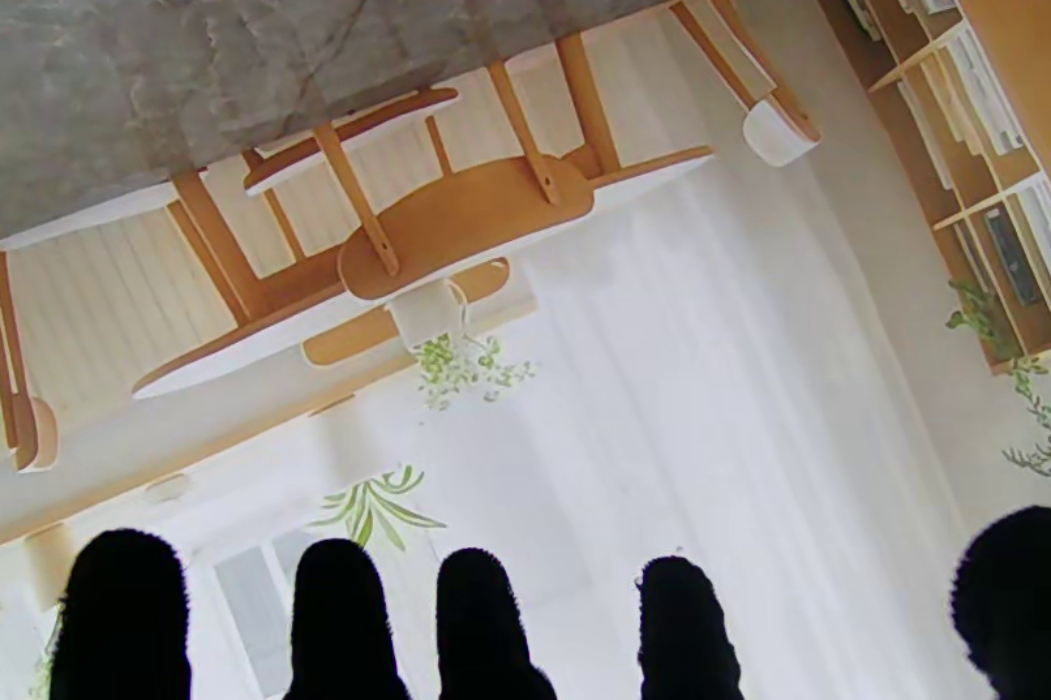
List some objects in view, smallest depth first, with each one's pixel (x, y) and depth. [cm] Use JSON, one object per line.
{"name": "green potted plant", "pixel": [373, 506], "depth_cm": 46.1}
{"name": "green potted plant", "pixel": [449, 365], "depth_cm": 46.5}
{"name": "book", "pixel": [1007, 244], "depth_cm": 52.2}

